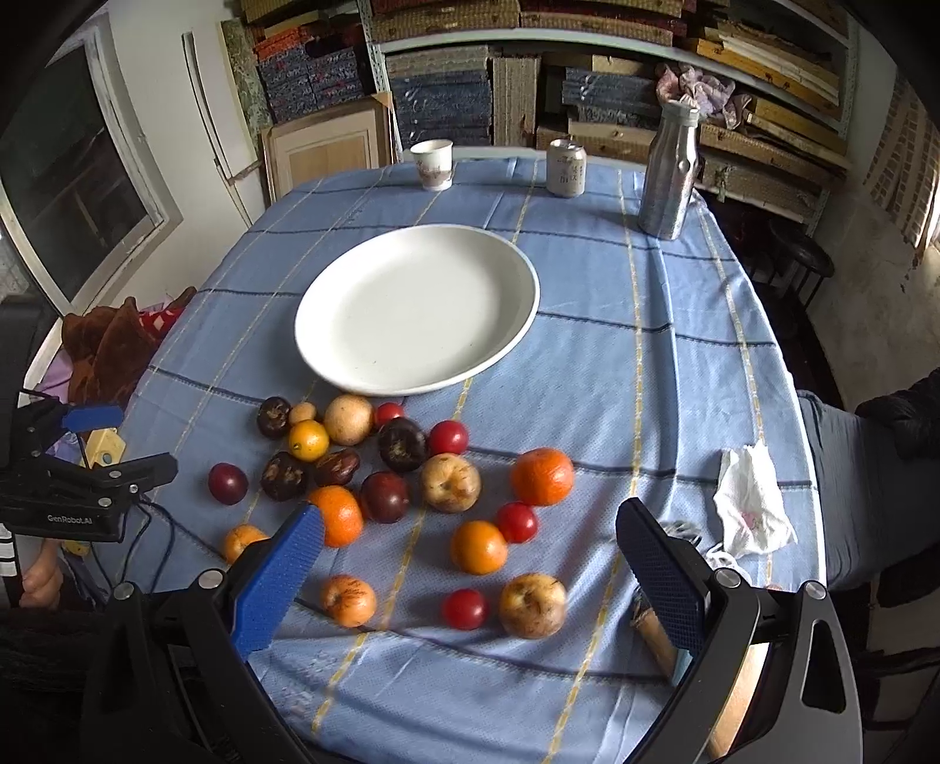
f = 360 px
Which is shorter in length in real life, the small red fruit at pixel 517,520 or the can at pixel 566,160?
The small red fruit.
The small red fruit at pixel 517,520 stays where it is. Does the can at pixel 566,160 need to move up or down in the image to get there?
Down.
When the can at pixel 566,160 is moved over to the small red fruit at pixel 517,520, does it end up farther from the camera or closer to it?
Closer.
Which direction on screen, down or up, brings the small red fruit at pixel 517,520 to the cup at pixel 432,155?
Up.
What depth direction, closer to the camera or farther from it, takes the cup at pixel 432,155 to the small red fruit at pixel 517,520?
Closer.
